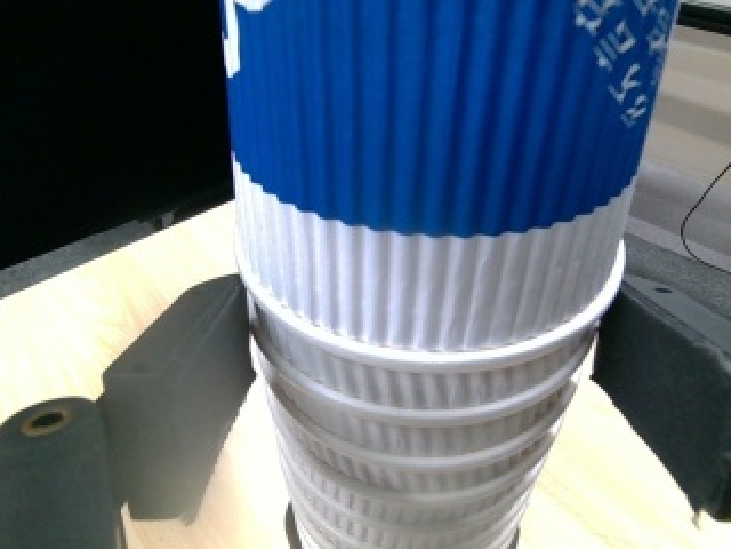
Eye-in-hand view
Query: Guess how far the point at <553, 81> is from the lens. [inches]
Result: ~1.9 inches.
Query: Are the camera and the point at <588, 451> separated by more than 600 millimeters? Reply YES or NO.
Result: NO.
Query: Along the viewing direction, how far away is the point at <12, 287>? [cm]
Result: ~142.0 centimeters.
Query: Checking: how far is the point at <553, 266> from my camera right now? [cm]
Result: ~6.1 centimeters.
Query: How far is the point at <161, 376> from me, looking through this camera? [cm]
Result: ~6.5 centimeters.
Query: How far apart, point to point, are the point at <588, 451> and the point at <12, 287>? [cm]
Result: ~157.8 centimeters.
